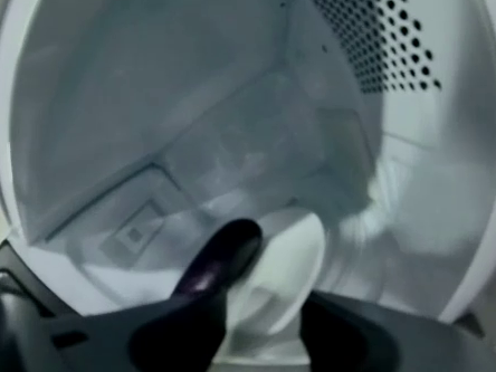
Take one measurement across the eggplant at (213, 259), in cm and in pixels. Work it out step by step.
Physical span ≈ 3.6 cm
Endpoints: (201, 249), (236, 278)
Span in the image = √((236 - 201)² + (278 - 249)²) = 45 px
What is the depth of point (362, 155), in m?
0.103
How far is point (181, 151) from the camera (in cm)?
27.7
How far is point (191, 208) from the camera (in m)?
0.329
